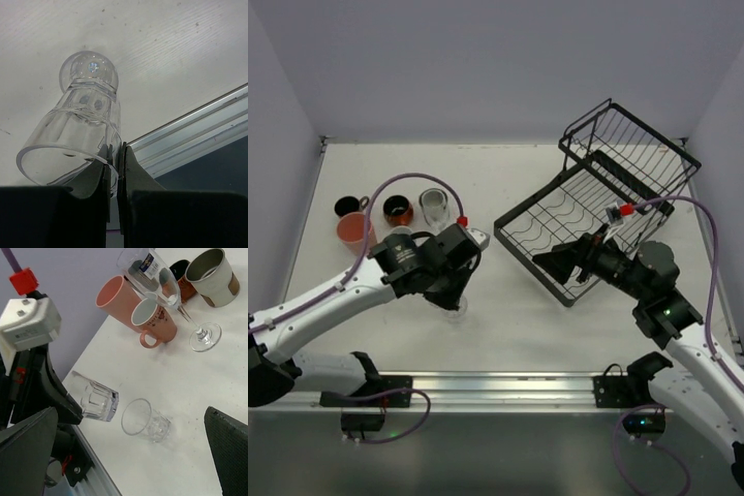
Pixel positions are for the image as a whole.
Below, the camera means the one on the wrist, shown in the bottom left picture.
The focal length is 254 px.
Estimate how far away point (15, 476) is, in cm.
9.6
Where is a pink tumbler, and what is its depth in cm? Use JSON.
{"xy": [117, 299], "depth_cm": 54.0}
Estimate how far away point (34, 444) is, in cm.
11.5
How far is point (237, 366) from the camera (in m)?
0.41
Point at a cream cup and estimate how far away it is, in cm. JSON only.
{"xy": [213, 277], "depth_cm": 43.2}
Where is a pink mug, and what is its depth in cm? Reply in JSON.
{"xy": [152, 322], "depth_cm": 48.9}
